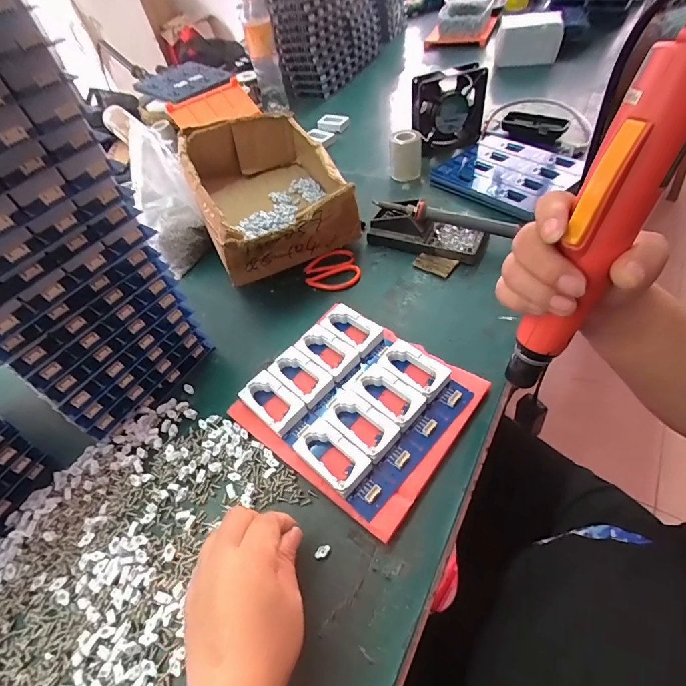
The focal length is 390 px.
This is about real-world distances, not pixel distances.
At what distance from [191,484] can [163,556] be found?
0.212ft

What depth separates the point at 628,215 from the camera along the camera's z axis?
22.5 cm

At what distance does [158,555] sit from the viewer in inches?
13.52

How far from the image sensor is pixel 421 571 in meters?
0.314

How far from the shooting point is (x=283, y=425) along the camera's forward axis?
1.274ft

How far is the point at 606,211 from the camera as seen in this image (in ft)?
0.732

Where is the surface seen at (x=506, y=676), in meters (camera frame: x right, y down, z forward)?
(0.131, 0.268, 0.312)

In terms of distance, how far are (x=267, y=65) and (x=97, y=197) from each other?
74.1 cm

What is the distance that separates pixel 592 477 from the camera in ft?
1.745

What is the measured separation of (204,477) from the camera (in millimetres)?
384

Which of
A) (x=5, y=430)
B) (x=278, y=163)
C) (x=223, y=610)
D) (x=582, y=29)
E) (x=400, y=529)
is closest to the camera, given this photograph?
(x=223, y=610)

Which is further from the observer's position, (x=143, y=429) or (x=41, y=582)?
(x=143, y=429)

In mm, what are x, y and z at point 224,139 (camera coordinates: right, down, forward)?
(-190, -326, 622)

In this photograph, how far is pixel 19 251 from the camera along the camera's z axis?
0.959 feet

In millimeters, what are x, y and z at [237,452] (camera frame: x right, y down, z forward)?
(-107, 110, 393)

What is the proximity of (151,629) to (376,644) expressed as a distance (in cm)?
17.9

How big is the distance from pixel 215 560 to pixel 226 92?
0.913 meters

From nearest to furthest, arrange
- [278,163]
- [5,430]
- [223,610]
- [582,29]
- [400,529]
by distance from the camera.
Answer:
[223,610], [400,529], [5,430], [278,163], [582,29]

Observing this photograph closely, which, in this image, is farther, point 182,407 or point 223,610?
point 182,407

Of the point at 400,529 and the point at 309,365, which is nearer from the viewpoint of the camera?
the point at 400,529

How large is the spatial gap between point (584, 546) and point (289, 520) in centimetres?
26.7

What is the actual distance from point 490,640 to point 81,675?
0.339 metres

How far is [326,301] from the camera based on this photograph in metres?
0.527
